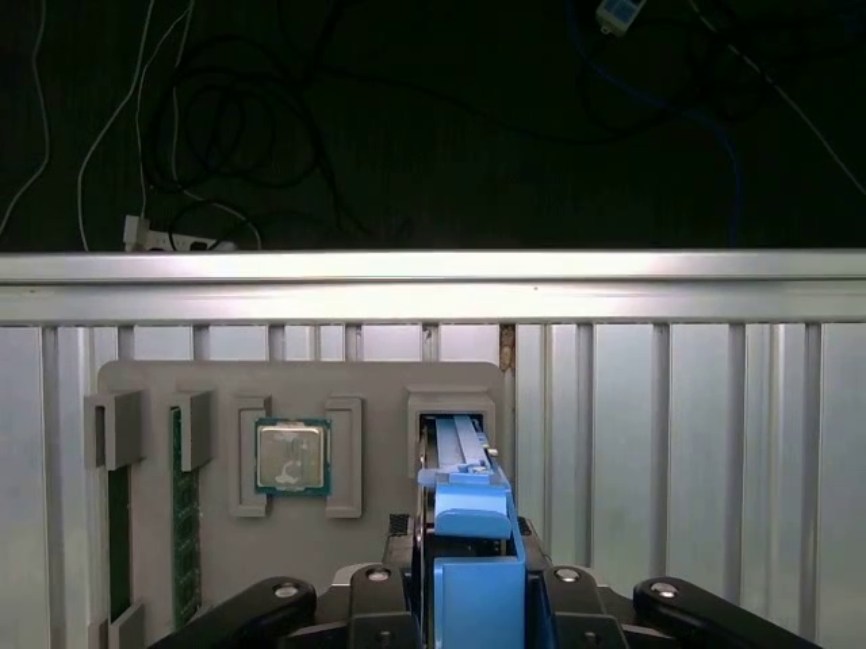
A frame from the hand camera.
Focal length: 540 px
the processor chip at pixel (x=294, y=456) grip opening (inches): 1.4
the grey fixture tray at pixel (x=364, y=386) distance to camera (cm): 27.1
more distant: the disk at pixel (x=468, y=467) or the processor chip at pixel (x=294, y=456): processor chip
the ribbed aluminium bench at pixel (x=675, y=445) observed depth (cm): 28.0
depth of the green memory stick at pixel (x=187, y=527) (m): 0.260
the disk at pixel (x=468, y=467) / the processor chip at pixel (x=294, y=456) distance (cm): 12.3
